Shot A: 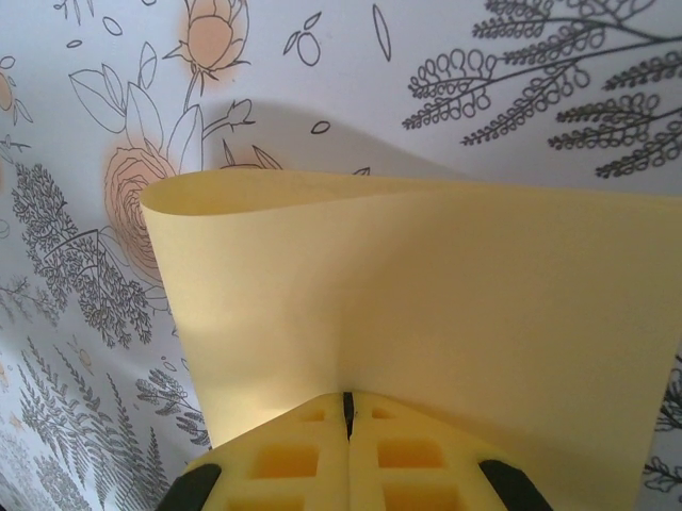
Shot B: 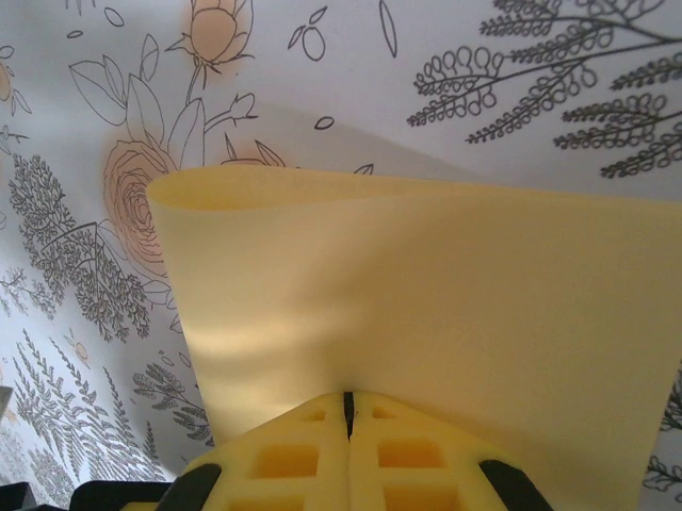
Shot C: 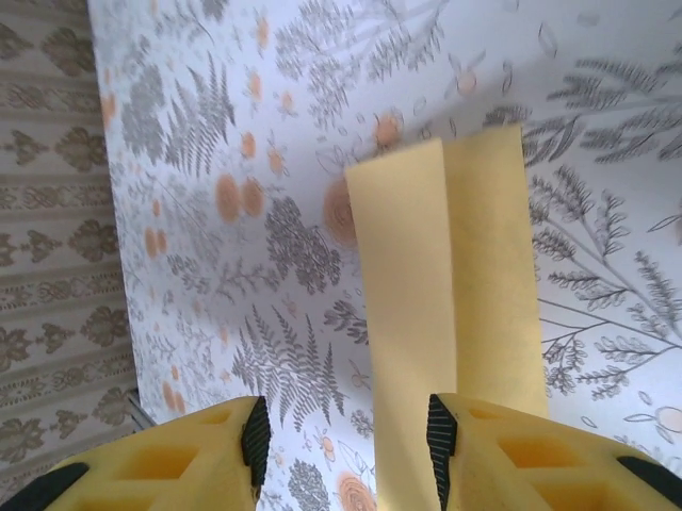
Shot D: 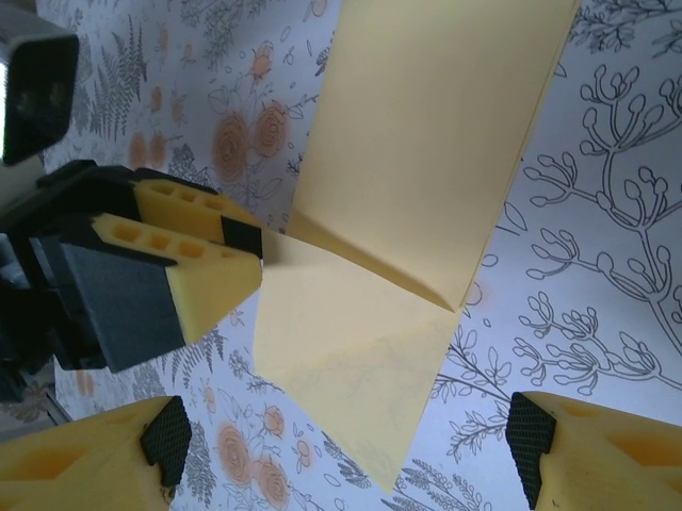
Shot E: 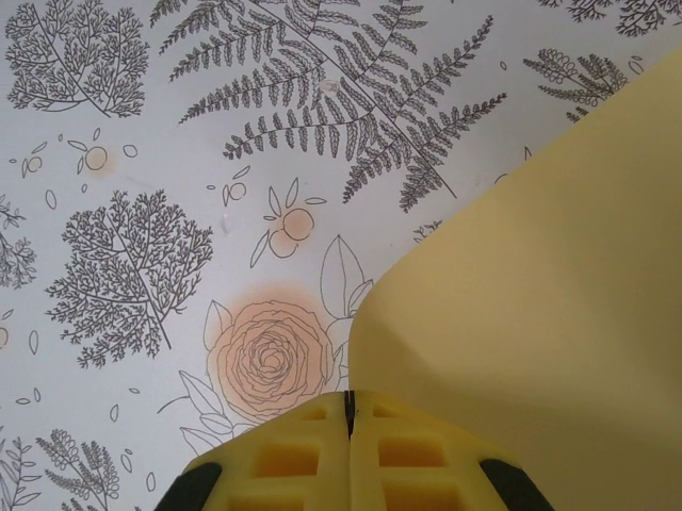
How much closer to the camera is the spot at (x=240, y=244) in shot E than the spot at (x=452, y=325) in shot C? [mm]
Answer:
50 millimetres
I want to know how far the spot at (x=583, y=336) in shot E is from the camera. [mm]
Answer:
111 millimetres
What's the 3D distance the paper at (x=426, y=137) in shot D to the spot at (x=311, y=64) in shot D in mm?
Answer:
78 millimetres
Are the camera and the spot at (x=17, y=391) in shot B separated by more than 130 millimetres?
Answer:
yes
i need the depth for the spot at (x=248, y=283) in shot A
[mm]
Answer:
97 millimetres
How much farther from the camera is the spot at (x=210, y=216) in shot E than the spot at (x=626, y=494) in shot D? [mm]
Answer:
83 millimetres
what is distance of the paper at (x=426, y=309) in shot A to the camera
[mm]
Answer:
77 millimetres
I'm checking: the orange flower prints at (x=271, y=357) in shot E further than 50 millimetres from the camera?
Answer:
yes
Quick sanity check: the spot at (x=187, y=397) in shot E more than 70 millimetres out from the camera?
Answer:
yes
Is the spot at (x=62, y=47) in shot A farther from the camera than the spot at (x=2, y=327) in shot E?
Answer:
no
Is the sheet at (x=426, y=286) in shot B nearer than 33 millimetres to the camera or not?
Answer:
no
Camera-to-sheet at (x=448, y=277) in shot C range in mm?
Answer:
185 millimetres
